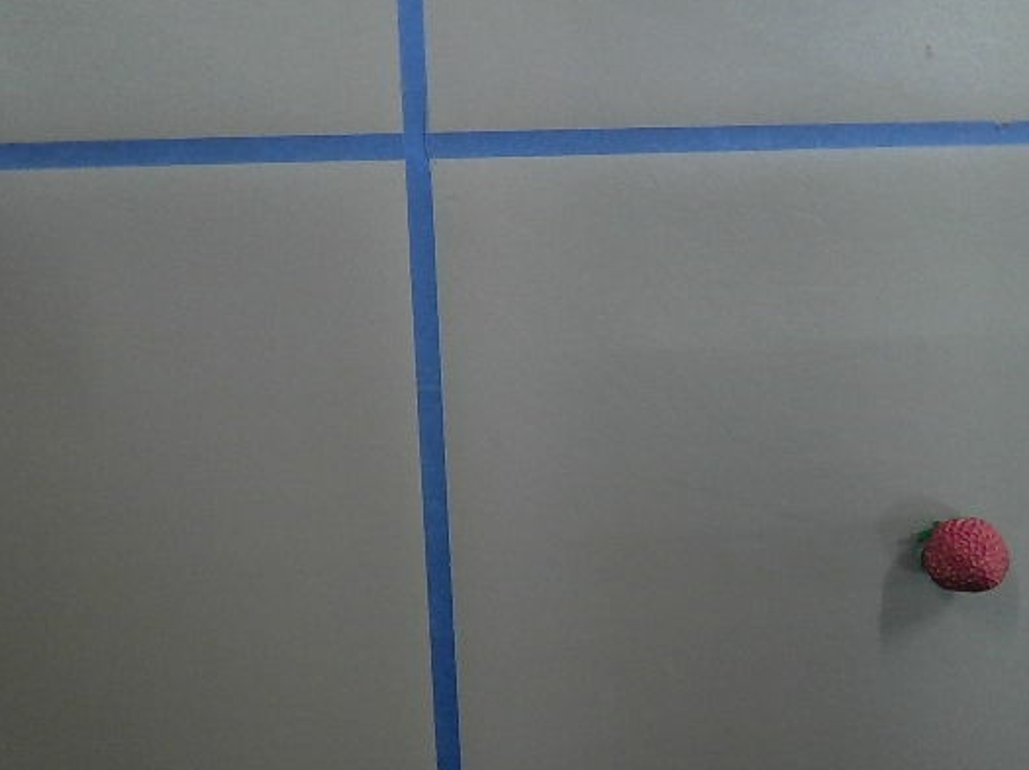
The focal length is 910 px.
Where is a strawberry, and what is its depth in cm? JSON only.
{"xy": [965, 549], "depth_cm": 35.3}
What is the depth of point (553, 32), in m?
0.350
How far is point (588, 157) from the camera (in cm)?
35.5
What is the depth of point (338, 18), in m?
0.344
